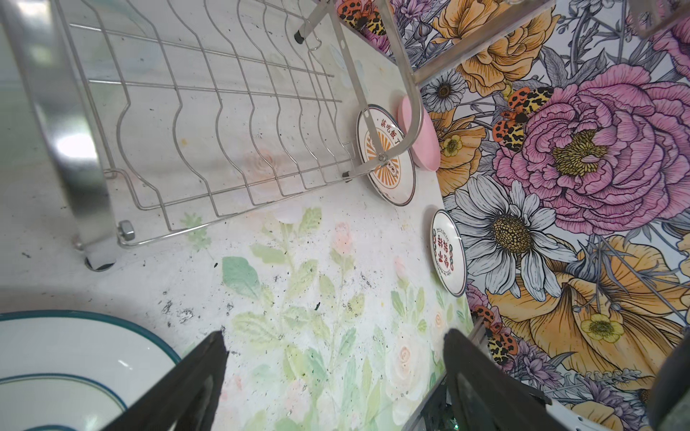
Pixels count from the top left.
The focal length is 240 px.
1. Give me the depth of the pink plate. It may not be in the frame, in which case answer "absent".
About 656 mm
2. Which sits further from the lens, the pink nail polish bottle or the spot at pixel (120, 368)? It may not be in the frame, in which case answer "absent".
absent
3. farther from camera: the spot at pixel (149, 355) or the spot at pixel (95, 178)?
The spot at pixel (149, 355)
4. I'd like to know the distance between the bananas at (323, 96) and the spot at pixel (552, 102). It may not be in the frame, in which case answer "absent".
absent
